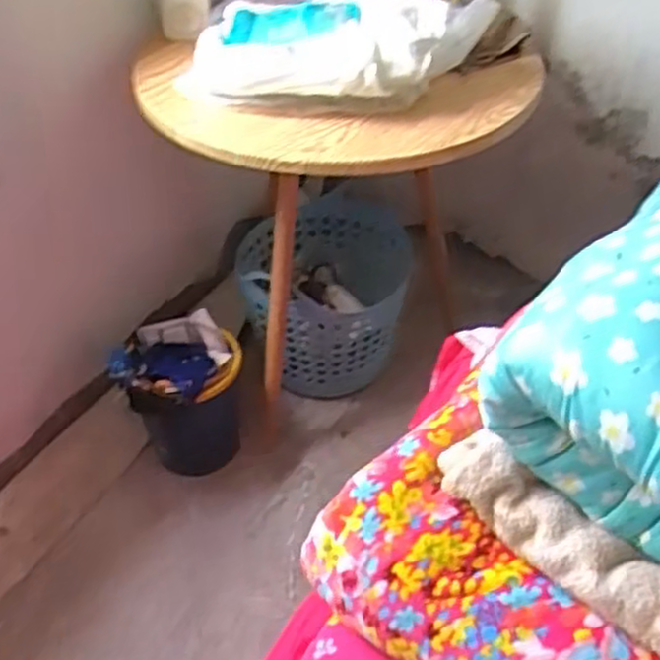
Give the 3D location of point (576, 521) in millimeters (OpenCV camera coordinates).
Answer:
(216, 168, 683)

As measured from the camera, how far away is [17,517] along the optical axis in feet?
4.73

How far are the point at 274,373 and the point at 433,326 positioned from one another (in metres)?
0.56

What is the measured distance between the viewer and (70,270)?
1452 mm

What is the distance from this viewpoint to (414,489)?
745mm

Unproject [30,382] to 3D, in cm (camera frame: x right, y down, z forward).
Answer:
(-59.9, 10.5, 151.3)

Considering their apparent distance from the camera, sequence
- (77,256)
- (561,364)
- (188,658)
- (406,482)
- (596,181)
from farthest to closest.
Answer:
(596,181) > (77,256) > (188,658) > (406,482) > (561,364)

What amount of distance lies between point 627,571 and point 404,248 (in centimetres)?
109.8

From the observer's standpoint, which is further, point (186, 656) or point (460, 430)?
point (186, 656)

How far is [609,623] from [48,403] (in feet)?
4.03

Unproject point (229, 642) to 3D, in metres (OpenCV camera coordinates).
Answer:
(-0.181, 0.560, 1.353)

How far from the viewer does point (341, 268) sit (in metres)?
1.76

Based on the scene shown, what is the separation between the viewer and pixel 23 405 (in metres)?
1.52

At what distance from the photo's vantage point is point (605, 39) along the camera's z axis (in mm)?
1505

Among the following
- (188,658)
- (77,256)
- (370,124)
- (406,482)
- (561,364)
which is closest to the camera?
(561,364)

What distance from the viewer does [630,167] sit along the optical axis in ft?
5.26

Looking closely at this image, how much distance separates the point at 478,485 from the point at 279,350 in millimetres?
845

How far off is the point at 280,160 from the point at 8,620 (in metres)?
0.93

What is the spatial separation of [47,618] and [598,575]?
105.7 cm

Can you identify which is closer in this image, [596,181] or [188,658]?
[188,658]

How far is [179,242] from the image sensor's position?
1.61 metres

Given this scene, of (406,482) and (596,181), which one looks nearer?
(406,482)

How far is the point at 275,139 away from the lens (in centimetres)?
110.8
